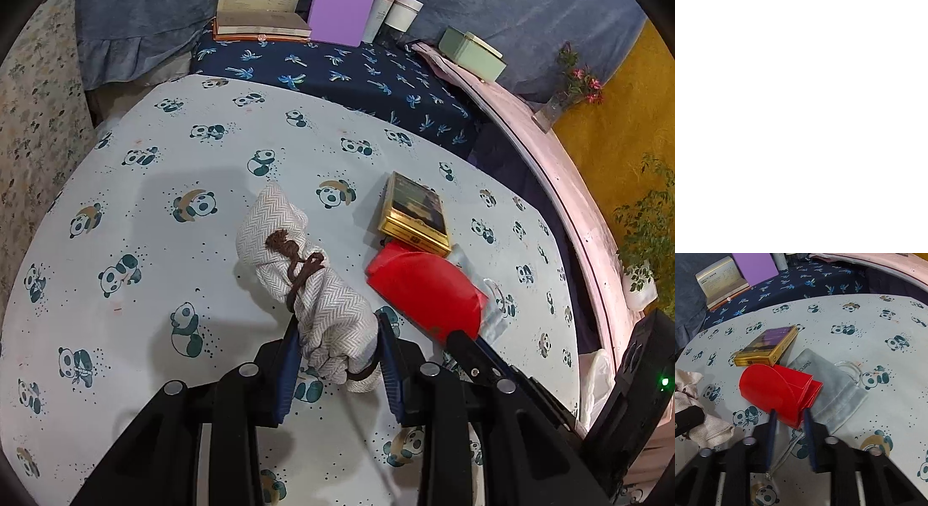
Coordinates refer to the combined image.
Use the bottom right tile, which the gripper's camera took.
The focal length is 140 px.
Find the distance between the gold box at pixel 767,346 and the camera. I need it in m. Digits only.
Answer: 0.156
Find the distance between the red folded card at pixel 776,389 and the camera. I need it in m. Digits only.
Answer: 0.123
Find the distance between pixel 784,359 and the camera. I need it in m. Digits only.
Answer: 0.191
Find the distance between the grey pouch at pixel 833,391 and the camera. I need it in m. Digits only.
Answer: 0.144
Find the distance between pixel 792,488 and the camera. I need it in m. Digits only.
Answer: 0.103
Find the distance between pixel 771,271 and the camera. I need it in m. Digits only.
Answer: 0.536
